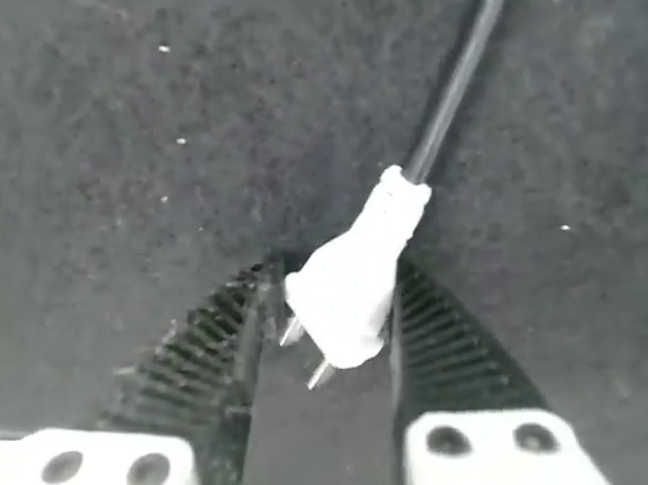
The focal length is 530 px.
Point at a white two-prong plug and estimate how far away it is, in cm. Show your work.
Position in the image: (348, 288)
Edge pixels: (307, 262), (393, 289)
Size in the image = sqrt((393 - 307)^2 + (289 - 262)^2) = 90 px
Actual size ≈ 2.0 cm
Distance from the camera = focal length * actual size / size in the image = 530 * 2.0 / 90 = 11.8 cm
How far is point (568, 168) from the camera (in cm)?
10.5
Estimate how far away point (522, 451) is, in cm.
7.4
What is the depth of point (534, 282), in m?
0.12
